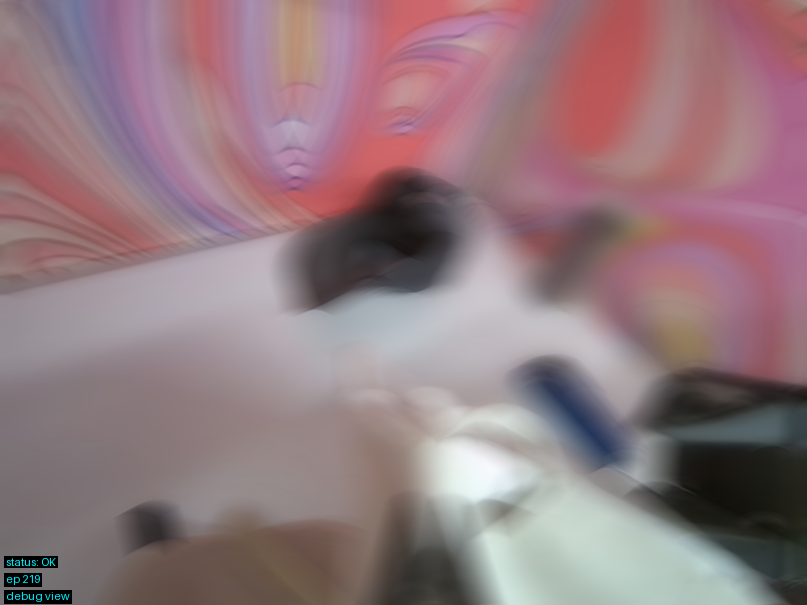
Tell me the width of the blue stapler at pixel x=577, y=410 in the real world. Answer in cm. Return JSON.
{"estimate_cm": 5.1}
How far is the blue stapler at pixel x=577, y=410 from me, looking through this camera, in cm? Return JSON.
{"estimate_cm": 47.4}
